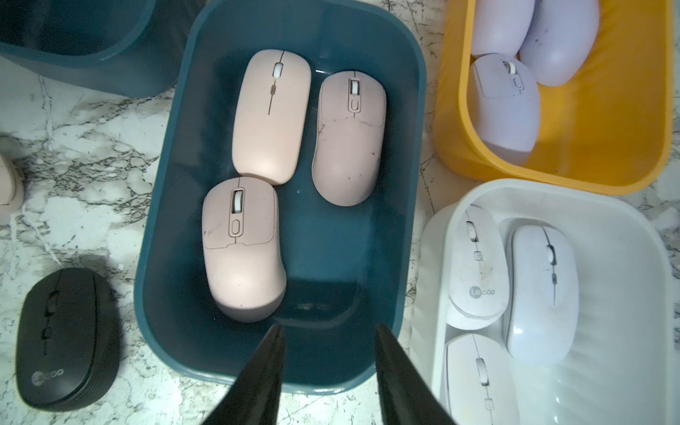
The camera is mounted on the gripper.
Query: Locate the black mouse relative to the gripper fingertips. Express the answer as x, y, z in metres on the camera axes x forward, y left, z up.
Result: (0.076, 0.191, -0.033)
